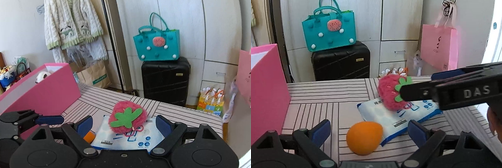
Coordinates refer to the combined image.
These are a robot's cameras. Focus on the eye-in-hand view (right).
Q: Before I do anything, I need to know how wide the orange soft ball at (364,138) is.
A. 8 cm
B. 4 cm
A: B
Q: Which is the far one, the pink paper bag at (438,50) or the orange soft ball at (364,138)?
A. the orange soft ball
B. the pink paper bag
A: B
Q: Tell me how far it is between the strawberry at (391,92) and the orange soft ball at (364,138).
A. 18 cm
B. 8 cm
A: B
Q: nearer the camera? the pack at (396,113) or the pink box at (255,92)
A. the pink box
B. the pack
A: A
